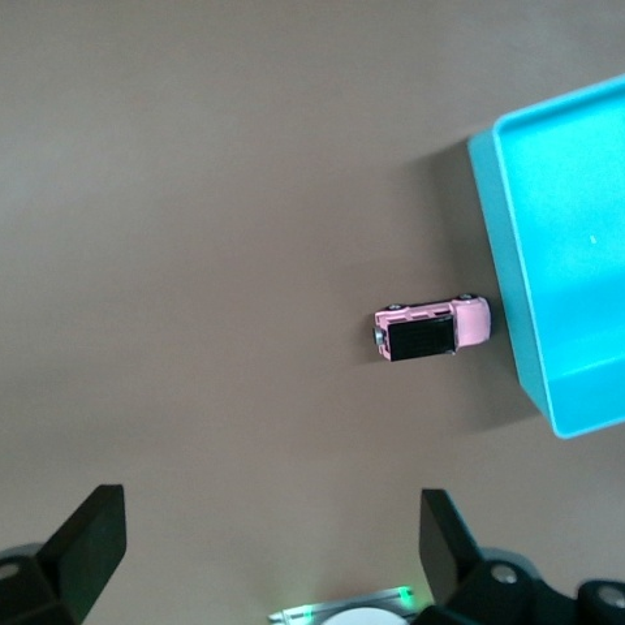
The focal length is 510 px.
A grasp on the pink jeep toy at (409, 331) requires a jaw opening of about 0.05 m.
